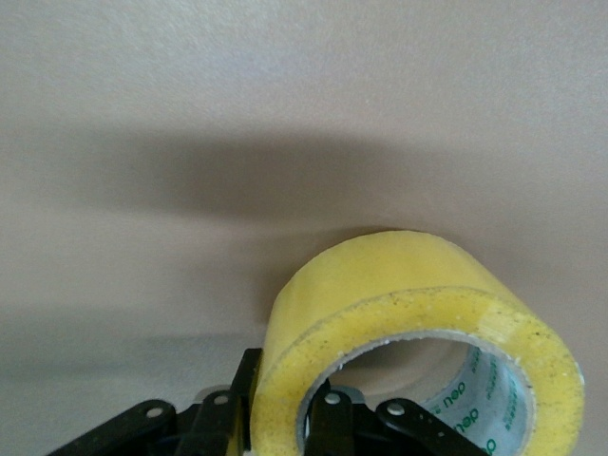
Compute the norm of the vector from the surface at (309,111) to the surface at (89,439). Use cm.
11.4 centimeters
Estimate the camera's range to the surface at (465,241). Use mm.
147 millimeters
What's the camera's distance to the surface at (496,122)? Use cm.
13.0 centimeters
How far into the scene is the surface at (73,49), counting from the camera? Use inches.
4.2 inches
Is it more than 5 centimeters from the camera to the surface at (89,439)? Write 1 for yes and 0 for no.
1
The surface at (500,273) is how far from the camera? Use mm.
155 millimeters
